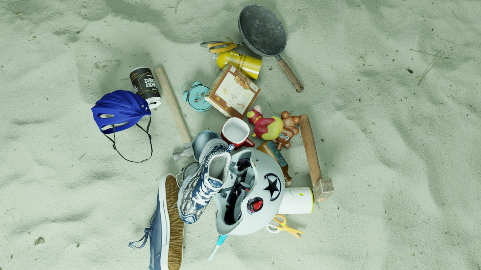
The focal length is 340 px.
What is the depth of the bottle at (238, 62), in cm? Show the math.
Endpoints: (213, 54), (260, 69)
True size ≈ 16.8 cm
Size in pixels = sqrt((260 - 213)^2 + (69 - 54)^2) = 49 px
Distance = focal length * true size / size in pixels = 340 * 16.8 / 49 = 116.6 cm
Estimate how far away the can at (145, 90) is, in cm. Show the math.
Endpoints: (137, 67), (153, 108)
True size ≈ 14.5 cm
Size in pixels = sqrt((153 - 137)^2 + (108 - 67)^2) = 44 px
Distance = focal length * true size / size in pixels = 340 * 14.5 / 44 = 112.0 cm
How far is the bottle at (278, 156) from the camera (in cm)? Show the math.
Endpoints: (262, 144), (292, 183)
True size ≈ 15.9 cm
Size in pixels = sqrt((292 - 262)^2 + (183 - 144)^2) = 49 px
Distance = focal length * true size / size in pixels = 340 * 15.9 / 49 = 110.3 cm
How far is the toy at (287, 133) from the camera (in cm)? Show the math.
Endpoints: (292, 116), (280, 150)
True size ≈ 12.2 cm
Size in pixels = sqrt((292 - 280)^2 + (150 - 116)^2) = 36 px
Distance = focal length * true size / size in pixels = 340 * 12.2 / 36 = 115.2 cm
